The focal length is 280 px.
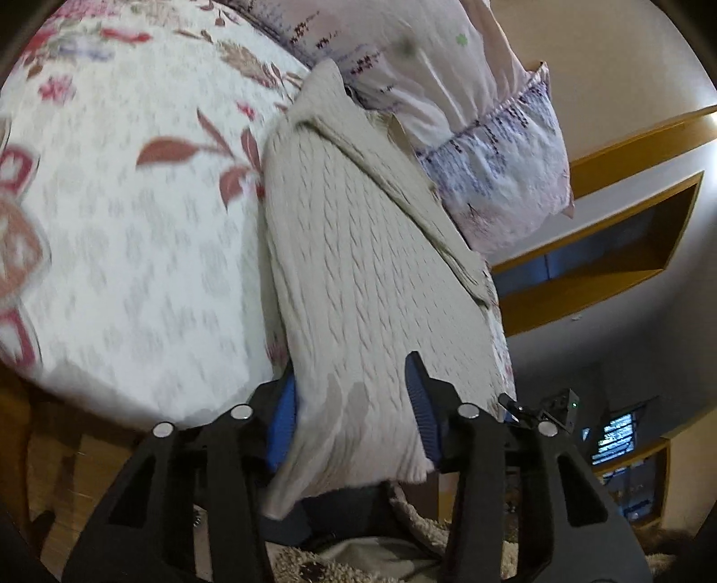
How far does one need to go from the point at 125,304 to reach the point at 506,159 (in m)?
0.646

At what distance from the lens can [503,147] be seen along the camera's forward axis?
0.464 metres

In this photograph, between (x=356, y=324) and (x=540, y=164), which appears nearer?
(x=356, y=324)

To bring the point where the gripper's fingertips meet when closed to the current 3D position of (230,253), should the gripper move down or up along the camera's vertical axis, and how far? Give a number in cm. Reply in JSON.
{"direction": "up", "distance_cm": 5.3}

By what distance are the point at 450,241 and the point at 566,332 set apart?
6.685ft

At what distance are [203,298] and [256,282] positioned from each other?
0.029 meters

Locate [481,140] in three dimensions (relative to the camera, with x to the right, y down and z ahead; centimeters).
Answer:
(25.8, -31.5, 46.5)

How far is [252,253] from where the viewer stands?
0.125 m

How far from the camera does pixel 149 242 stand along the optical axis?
83 millimetres

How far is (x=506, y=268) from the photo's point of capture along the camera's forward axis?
101.9 cm

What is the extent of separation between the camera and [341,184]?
210 mm

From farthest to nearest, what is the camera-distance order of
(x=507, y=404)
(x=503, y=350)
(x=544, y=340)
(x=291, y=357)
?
(x=544, y=340) > (x=503, y=350) > (x=507, y=404) > (x=291, y=357)

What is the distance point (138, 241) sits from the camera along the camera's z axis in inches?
3.11

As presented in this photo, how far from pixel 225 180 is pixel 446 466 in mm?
156

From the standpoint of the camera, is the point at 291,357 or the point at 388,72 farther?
the point at 388,72

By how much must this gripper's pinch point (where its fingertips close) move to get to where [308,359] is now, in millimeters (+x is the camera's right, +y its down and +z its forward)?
(-21, -5, -13)

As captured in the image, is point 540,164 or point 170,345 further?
point 540,164

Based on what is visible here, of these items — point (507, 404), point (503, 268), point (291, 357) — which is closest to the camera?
point (291, 357)

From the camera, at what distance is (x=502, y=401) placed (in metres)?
0.351

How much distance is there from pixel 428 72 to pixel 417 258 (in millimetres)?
290

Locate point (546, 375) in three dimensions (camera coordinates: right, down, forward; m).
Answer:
(2.254, 0.987, 2.621)

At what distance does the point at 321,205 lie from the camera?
17.5 centimetres

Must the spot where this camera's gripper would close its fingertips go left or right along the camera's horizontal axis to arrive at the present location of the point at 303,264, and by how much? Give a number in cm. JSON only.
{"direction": "left", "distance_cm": 2.8}

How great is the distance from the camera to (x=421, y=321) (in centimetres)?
24.1

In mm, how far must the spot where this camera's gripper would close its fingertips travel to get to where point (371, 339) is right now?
41

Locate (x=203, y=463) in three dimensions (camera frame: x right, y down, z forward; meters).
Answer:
(-0.046, 0.051, 0.061)

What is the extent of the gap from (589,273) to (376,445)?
2.054 meters
